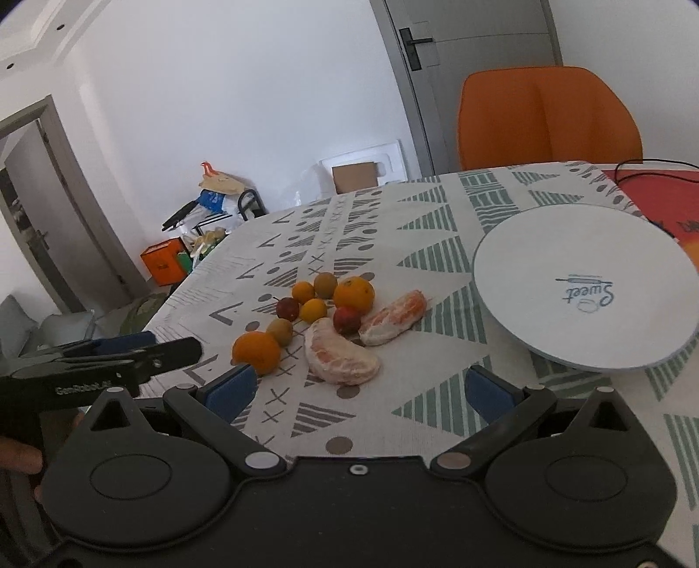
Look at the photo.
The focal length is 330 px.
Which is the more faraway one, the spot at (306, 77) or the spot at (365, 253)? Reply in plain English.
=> The spot at (306, 77), I'd say.
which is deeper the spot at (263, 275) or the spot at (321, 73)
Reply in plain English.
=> The spot at (321, 73) is the farther one.
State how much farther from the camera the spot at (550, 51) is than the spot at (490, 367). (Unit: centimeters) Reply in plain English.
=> About 87.2 cm.
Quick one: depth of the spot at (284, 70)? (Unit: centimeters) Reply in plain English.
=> Roughly 143.0 cm from the viewpoint.
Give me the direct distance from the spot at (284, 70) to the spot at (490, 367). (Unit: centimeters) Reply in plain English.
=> 180.0 cm
